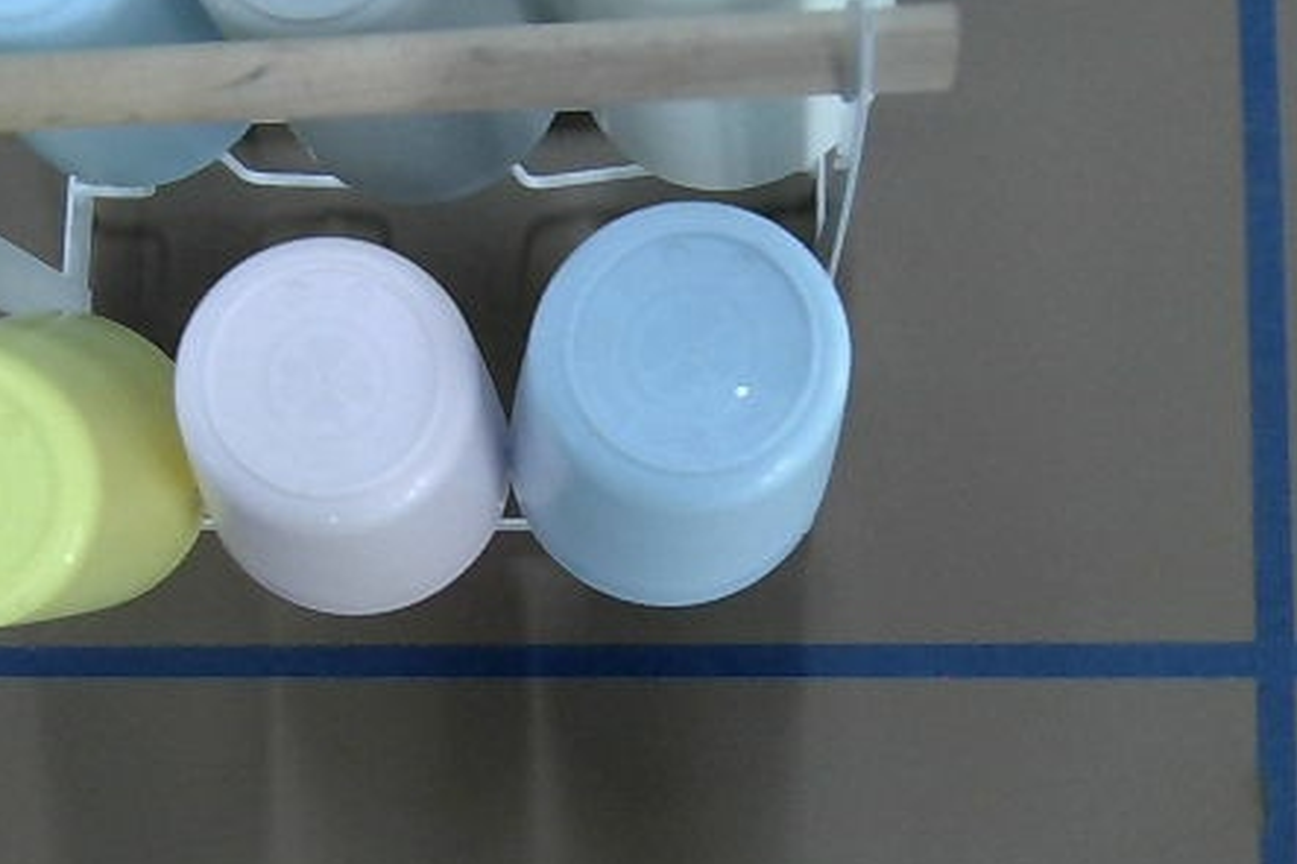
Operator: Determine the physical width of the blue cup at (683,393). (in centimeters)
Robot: 5.7 centimetres.
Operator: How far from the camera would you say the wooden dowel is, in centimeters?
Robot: 22.5 centimetres.
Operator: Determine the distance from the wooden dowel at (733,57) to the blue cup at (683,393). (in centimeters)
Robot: 5.6 centimetres.
